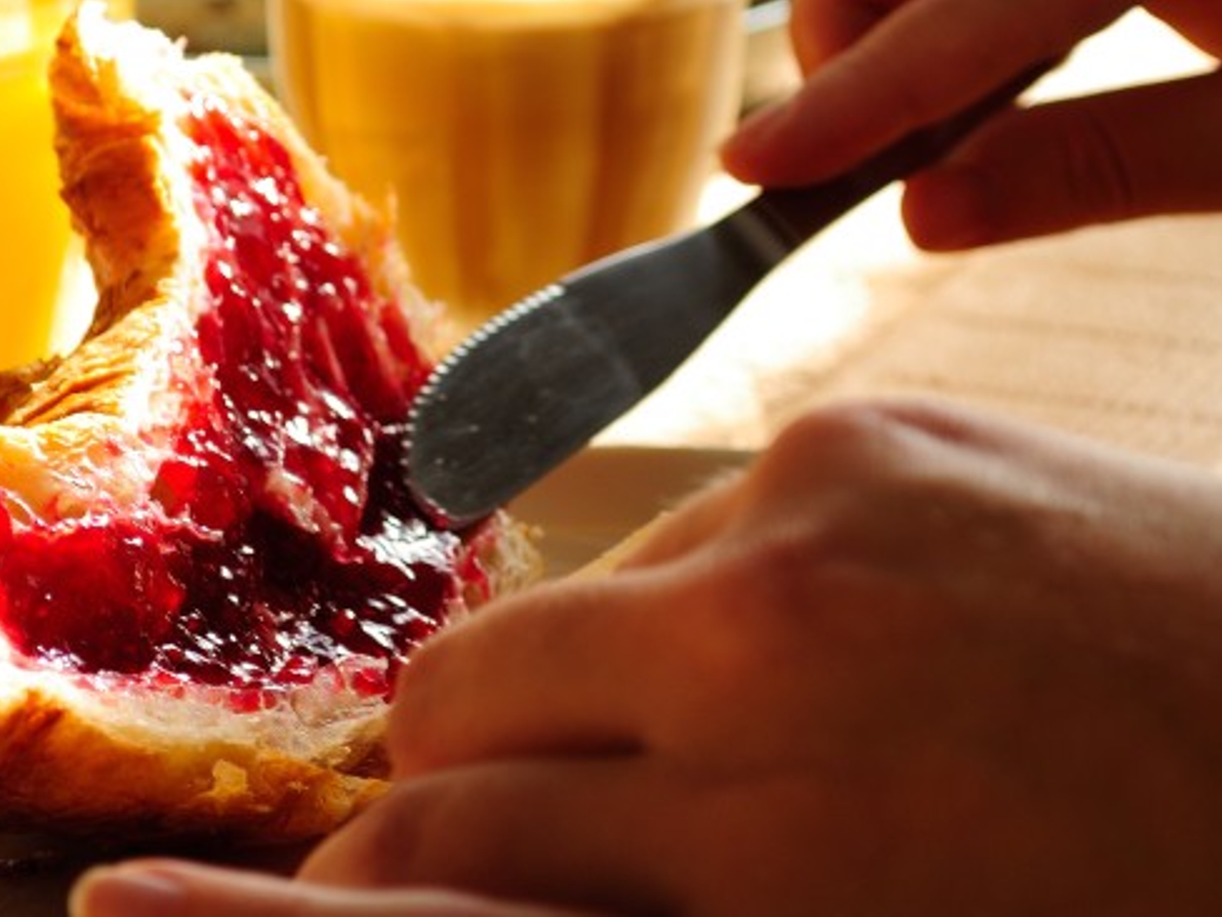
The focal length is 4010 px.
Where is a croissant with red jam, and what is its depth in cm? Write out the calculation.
Position in the image: (143, 494)
Opposite edges: (46, 825), (264, 96)
Size in pixels = √((264 − 46)² + (825 − 96)²) = 761 px
Physical size ≈ 9.5 cm
Distance = focal length × physical size ÷ size in pixels = 4010 × 9.5 ÷ 761 = 50.1 cm
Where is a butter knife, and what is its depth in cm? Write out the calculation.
Position in the image: (624, 331)
Opposite edges: (409, 477), (1050, 61)
Size in pixels = √((1050 − 409)² + (477 − 61)²) = 764 px
Physical size ≈ 10.1 cm
Distance = focal length × physical size ÷ size in pixels = 4010 × 10.1 ÷ 764 = 53.0 cm
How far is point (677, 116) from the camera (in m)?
0.651
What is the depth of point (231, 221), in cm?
54.3
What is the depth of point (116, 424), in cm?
49.7
